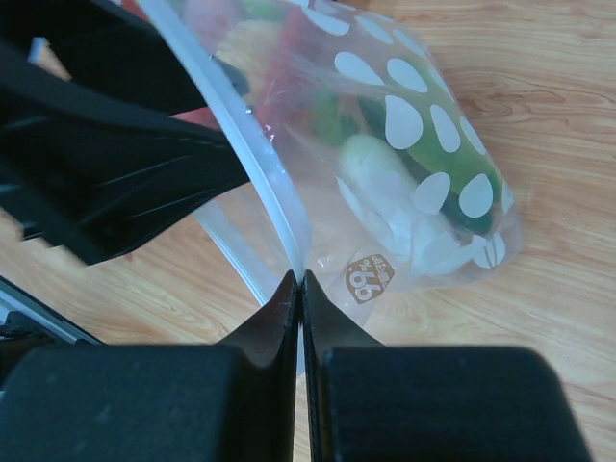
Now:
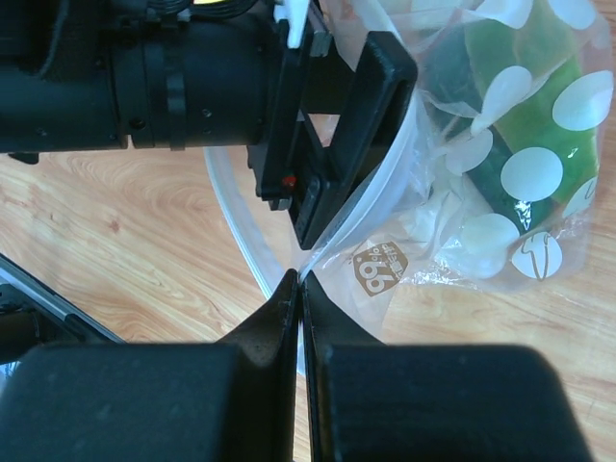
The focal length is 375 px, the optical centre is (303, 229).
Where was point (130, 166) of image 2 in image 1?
hidden
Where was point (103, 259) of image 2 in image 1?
[116, 286]
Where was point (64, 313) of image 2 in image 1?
[74, 338]
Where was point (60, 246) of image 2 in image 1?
[72, 274]
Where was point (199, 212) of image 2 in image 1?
[211, 242]
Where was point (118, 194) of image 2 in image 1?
hidden
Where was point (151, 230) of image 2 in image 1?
[164, 259]
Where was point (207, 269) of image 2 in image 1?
[217, 294]
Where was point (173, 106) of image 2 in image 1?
moved
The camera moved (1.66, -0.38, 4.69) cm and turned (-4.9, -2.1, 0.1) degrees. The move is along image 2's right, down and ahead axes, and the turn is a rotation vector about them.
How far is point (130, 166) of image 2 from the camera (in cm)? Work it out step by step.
Same point in image 1: hidden, so can't triangulate
Depth ~ 43.0 cm
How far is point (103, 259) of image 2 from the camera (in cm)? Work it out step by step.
Same point in image 1: (116, 286)
Lens distortion: small
With the camera's turn undone = (116, 286) rotated by (4.9, 2.1, -0.1) degrees = (135, 253)
Shift in x = 135 - 103 = 32 px
Pixels from centre = 135 - 303 = -168 px
Depth = (focal length * move right - pixels from centre * move ahead) / shift = (375 * 1.66 - (-168) * 4.69) / 32 = (622.5 - (-787.92)) / 32 = 1410.42 / 32 = 44.1 cm
